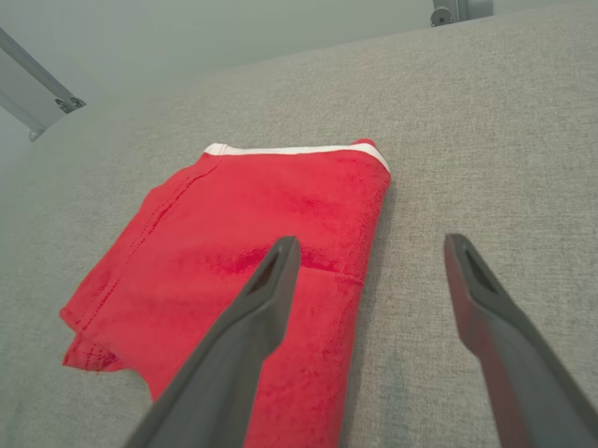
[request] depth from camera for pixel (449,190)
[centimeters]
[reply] Looking through the camera, pixel (449,190) is about 20.6 centimeters away.
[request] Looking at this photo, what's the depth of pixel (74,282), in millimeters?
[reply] In camera coordinates, pixel (74,282) has a depth of 321 millimeters.
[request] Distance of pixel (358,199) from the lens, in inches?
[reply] The depth of pixel (358,199) is 7.6 inches.
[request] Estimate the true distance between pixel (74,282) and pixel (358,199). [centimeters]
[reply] A string stretched from pixel (74,282) to pixel (358,199) would measure 25.6 centimeters.
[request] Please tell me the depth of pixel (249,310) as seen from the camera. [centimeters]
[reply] The camera sees pixel (249,310) at a depth of 8.0 centimeters.
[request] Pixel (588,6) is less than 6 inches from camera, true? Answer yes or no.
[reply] no
